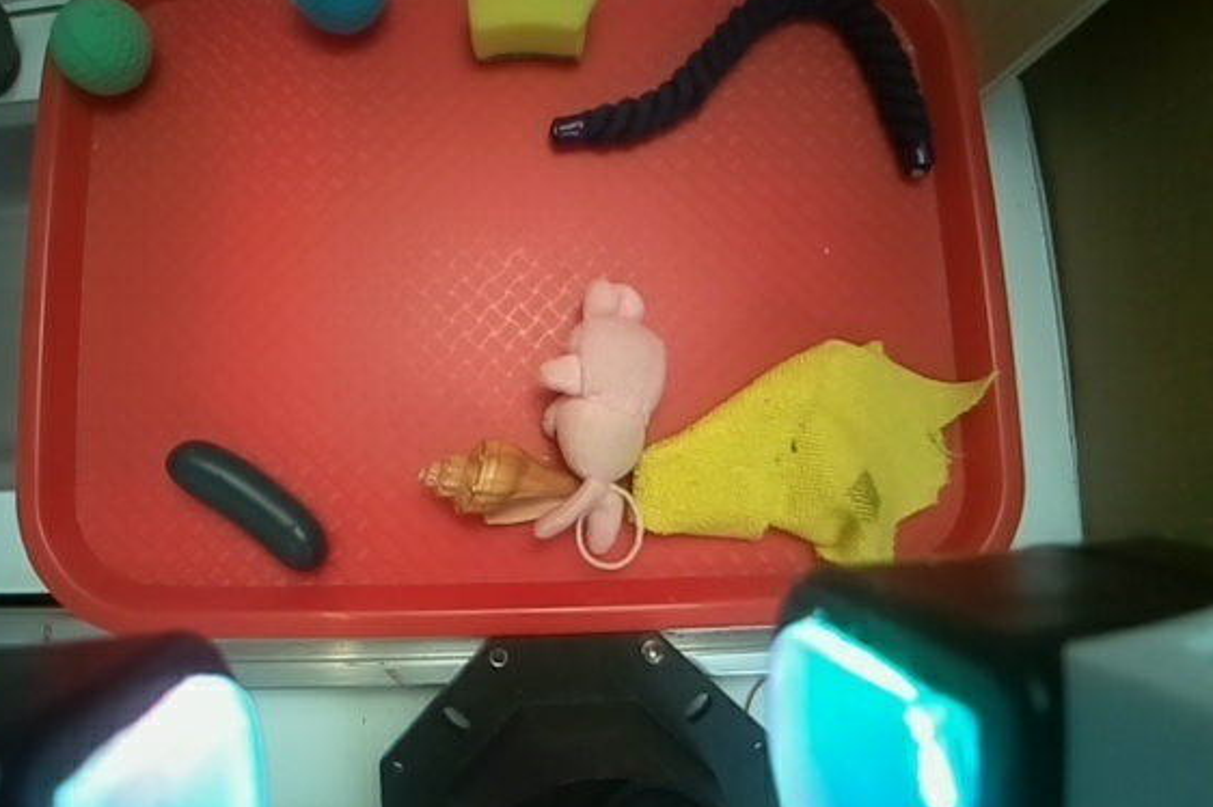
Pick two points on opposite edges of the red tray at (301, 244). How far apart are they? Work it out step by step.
True size ~ 40.4 cm
Edge pixels: (26, 292), (999, 268)
Size in pixels = sqrt((999 - 26)**2 + (292 - 268)**2) = 973 px
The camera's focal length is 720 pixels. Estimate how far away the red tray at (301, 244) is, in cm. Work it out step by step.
Depth = focal length * true size / size in pixels = 720 * 40.4 / 973 = 29.9 cm
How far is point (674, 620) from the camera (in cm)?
27.2
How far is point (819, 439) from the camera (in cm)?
28.2
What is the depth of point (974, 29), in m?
0.297
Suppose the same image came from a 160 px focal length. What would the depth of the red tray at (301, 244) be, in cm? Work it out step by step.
Depth = focal length * true size / size in pixels = 160 * 40.4 / 973 = 6.6 cm
